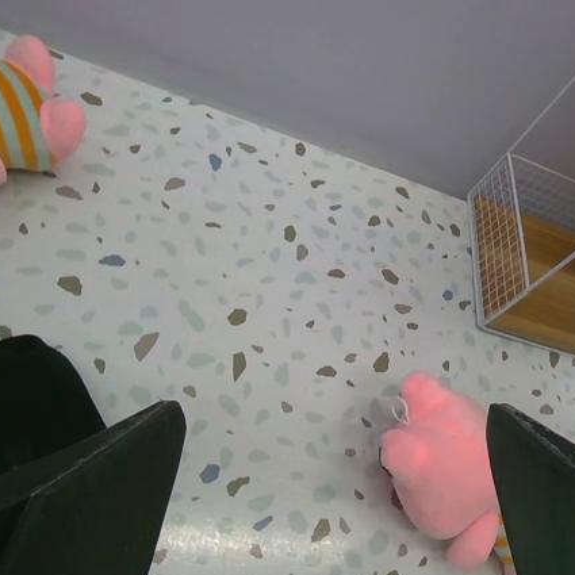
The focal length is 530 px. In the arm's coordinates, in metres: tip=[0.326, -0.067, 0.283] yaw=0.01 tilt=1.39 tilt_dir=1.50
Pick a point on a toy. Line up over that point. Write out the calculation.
Toy: pixel (433, 453)
Going straight down, the gripper lands at: (186, 548)
Error right in the image ≈ 0.156 m
Error up in the image ≈ 0.064 m
Image right, in the arm's axes = (cos(yaw), sin(yaw)) = (cos(0.01), sin(0.01)) = (1.000, 0.010)
Image up, in the arm's axes = (-sin(yaw), cos(yaw)) = (-0.010, 1.000)
Move = error right × image right + error up × image up = 0.156 × (1.000, 0.010) + 0.064 × (-0.010, 1.000) = (0.155, 0.066) m
Goal = tip + move = (0.326, -0.067) + (0.155, 0.066) = (0.481, -0.001) m
Distance to move = √(0.155² + 0.066²) = 0.168 m
Lined up before the move (within 0.02 m)? 0.168 ≥ 0.02, so no
